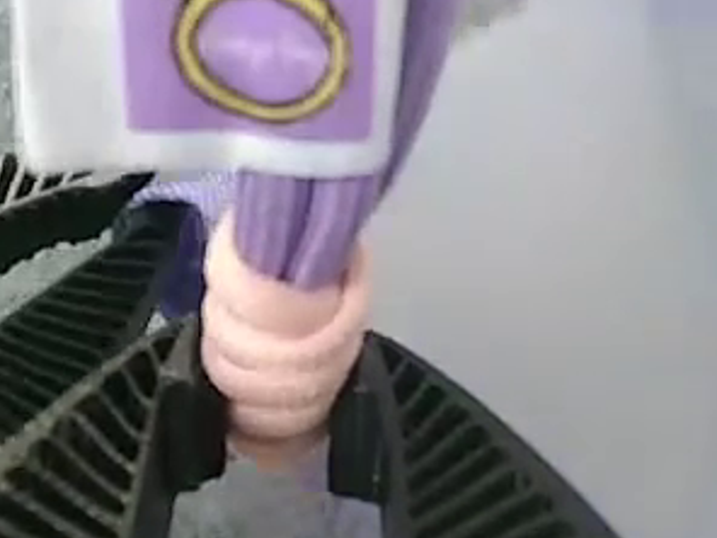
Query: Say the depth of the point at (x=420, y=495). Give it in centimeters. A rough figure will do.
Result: roughly 10 cm
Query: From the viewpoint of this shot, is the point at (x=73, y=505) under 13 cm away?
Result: yes
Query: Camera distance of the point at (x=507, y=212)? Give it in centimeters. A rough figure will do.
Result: roughly 35 cm
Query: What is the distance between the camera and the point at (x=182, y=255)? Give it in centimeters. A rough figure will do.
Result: roughly 19 cm
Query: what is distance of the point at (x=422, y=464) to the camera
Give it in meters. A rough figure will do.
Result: roughly 0.11 m
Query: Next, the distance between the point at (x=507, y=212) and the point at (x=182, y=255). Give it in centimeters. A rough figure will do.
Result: roughly 18 cm
